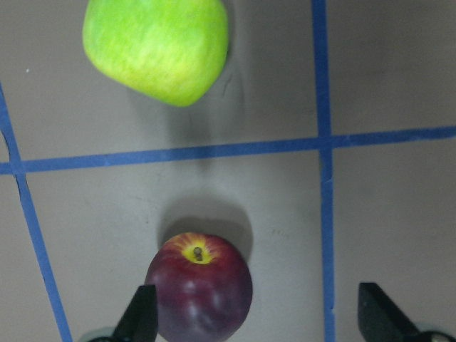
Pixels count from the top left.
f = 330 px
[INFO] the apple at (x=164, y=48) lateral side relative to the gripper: left
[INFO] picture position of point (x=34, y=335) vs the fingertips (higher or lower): lower
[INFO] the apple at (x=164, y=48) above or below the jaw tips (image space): above
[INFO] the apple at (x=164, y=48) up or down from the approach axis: up
